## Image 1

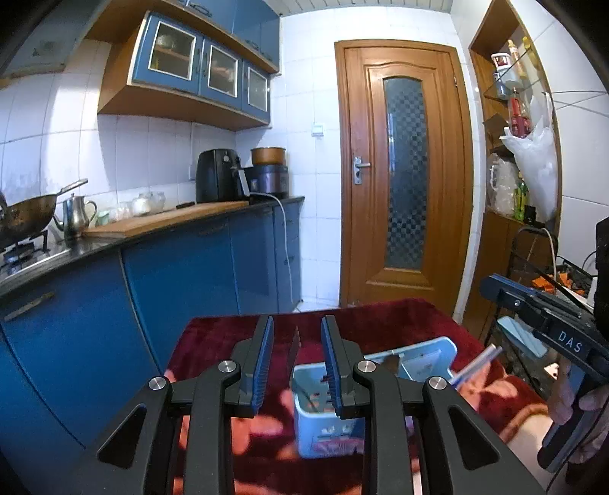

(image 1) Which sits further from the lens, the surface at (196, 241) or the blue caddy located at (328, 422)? surface at (196, 241)
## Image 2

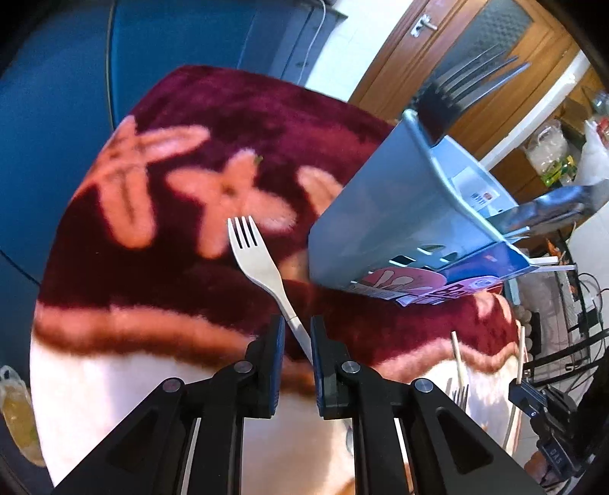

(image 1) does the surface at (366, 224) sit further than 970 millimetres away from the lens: yes
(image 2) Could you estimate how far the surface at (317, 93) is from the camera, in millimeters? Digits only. 307
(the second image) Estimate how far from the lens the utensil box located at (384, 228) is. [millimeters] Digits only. 104
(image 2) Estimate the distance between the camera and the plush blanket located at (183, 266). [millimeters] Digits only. 133
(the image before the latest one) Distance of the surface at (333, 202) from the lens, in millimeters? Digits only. 1492
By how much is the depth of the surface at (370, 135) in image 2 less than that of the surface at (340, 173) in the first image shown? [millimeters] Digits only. 1119
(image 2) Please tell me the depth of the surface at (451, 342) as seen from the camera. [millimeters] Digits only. 182
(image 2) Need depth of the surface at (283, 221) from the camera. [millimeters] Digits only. 176
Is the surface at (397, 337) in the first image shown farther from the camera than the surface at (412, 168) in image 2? yes
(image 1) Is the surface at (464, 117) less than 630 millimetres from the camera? no
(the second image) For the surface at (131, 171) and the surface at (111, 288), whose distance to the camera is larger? surface at (131, 171)
